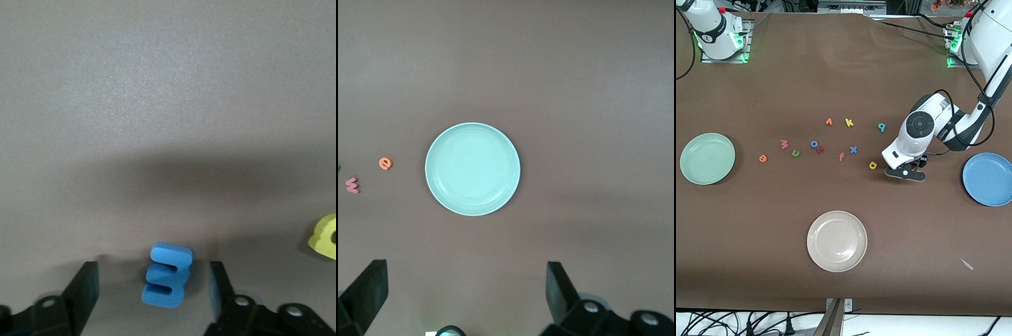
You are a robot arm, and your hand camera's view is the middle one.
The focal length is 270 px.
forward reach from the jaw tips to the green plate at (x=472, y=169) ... 425 millimetres.
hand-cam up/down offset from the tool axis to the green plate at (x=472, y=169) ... 11 millimetres up.
